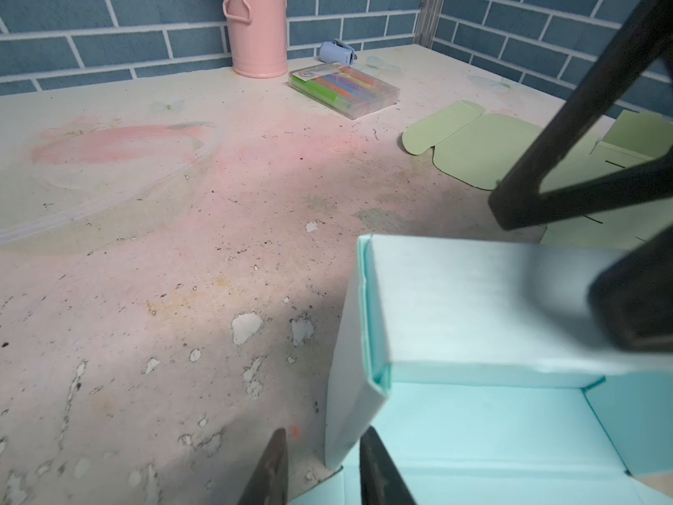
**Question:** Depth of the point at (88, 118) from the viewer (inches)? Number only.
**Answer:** 13.5

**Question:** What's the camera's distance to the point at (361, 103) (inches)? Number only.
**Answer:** 16.1

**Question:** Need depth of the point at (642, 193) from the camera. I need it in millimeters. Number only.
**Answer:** 103

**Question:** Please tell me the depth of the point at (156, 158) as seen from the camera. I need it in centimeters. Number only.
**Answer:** 29.8

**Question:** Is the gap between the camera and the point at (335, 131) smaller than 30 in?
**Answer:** yes

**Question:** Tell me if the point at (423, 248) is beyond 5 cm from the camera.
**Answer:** yes

